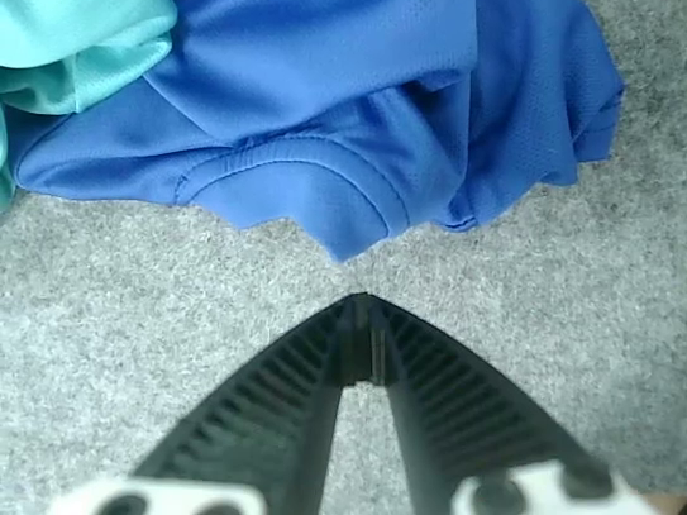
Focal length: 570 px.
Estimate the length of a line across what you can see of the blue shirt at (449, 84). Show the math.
Real size: about 15.3 cm
Opposite edges: (133, 84), (623, 84)
Size in pixels = 623 - 133 = 490 px
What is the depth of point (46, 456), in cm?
23.4
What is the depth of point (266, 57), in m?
0.165
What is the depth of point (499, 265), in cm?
19.7
